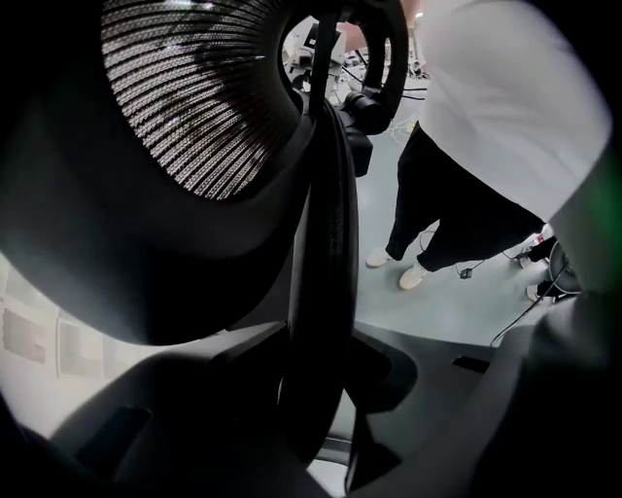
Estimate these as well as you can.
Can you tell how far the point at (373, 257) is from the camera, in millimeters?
1038 millimetres.
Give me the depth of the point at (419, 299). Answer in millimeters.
822 millimetres.
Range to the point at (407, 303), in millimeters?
836 millimetres.
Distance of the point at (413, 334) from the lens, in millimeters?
747 millimetres.
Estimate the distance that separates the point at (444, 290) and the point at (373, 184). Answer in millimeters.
1099 millimetres.
